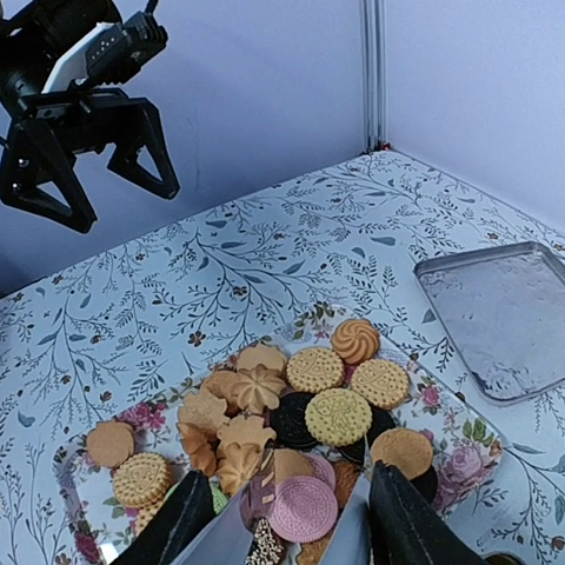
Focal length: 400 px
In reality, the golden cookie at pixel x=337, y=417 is 46 mm wide.
